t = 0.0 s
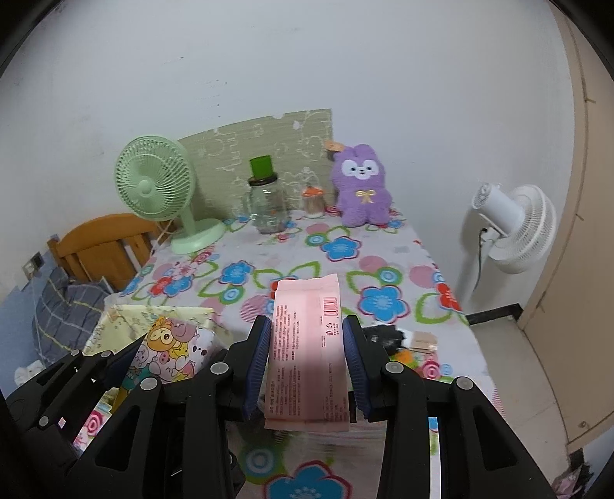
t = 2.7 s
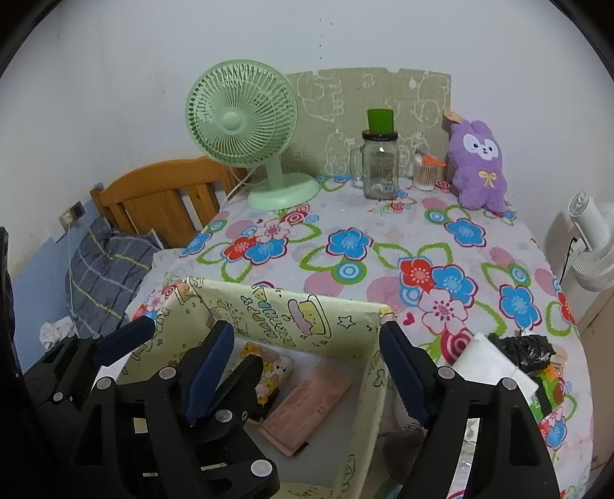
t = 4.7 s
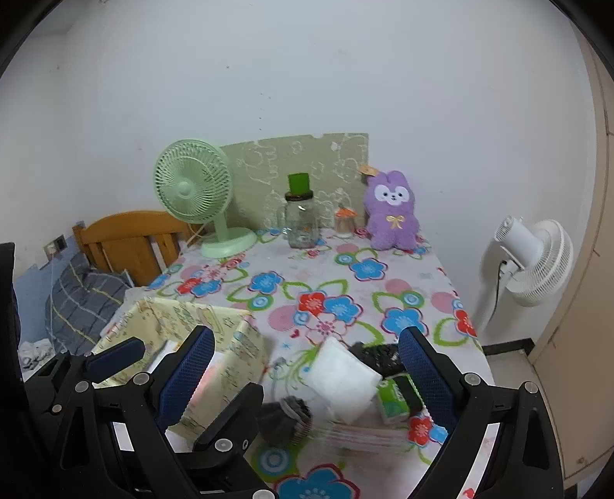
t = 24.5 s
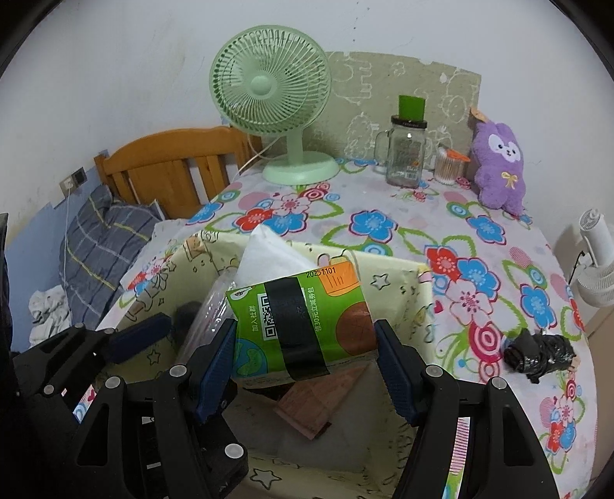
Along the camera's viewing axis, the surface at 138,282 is 29 cm out.
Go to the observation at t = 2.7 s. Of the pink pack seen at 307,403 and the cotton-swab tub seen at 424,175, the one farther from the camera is the cotton-swab tub.
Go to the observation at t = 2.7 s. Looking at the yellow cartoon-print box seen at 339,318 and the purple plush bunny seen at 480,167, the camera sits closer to the yellow cartoon-print box.
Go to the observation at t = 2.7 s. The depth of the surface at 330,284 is 32 cm.
